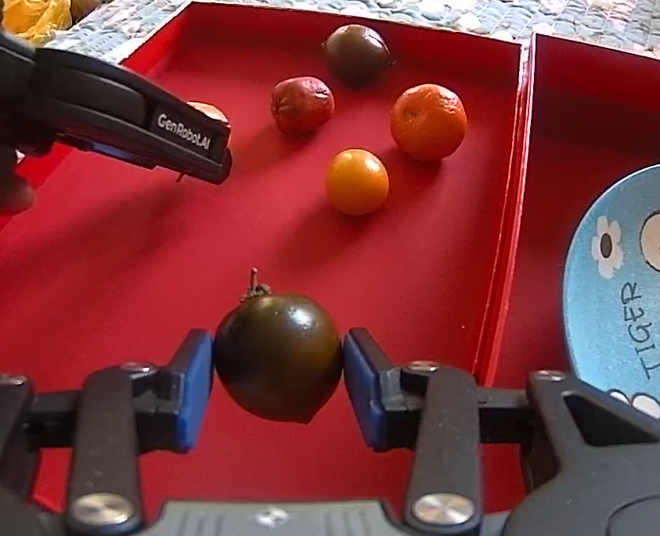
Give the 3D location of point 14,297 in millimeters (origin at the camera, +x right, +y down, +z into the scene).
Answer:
(-149, 17, 250)

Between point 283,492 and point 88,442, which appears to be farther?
point 283,492

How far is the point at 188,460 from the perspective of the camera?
0.20 meters

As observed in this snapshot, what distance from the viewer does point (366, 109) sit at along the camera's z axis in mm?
335

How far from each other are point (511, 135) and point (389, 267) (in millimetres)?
118

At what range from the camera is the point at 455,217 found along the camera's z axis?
0.28 metres

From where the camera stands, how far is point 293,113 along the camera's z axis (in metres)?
0.31

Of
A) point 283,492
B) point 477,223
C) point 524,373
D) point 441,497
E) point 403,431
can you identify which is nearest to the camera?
point 441,497

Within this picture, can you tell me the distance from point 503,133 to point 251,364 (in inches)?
9.47

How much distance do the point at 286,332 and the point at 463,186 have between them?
19.0cm

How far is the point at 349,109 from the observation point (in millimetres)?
336

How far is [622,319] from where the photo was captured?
0.23 metres

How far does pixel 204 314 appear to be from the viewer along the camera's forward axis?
24.7 cm

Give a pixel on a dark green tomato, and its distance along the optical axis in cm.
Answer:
(278, 355), 12.6 cm

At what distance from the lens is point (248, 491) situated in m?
0.20

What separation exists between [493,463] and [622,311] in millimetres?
100

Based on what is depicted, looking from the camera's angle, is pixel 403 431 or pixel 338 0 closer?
pixel 403 431

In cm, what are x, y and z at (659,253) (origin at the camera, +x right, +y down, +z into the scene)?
(15.9, -0.3, 24.9)
